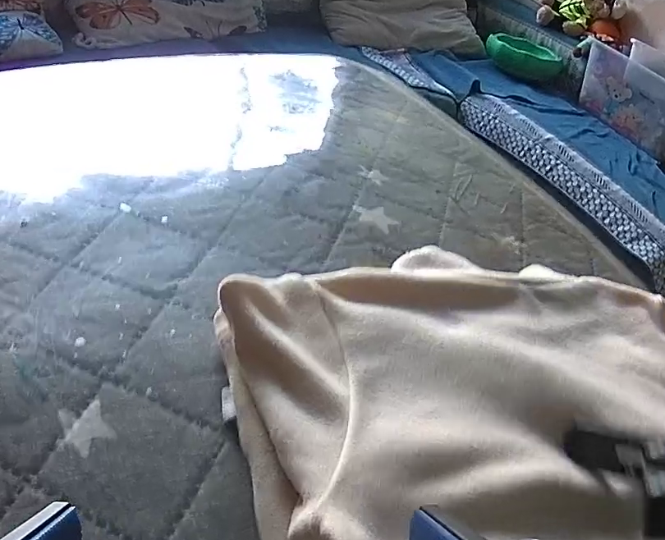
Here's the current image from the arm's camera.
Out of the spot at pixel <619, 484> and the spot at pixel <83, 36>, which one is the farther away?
The spot at pixel <83, 36>
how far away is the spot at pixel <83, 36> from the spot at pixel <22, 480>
Roughly 158.3 cm
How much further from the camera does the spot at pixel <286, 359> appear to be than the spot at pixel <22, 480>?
Roughly 3.7 cm
